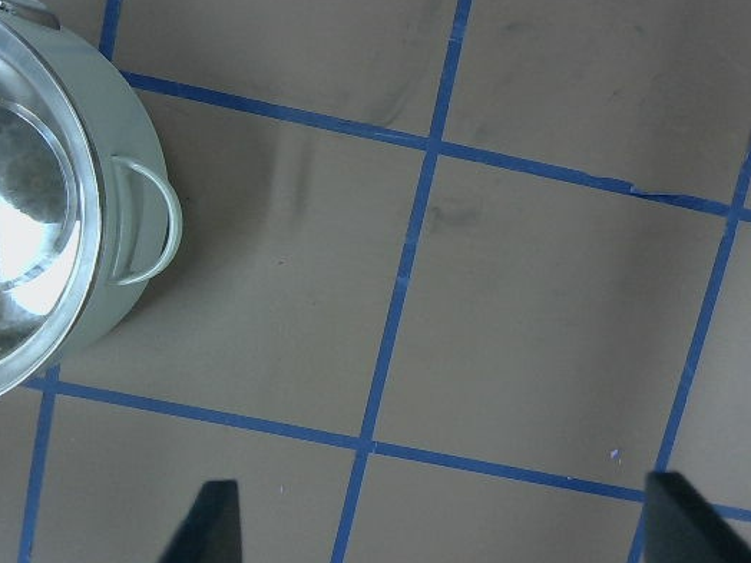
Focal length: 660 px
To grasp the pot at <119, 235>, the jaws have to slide left.
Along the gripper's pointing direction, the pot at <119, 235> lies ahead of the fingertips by 21.5 centimetres.
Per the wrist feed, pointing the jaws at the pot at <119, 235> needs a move up.
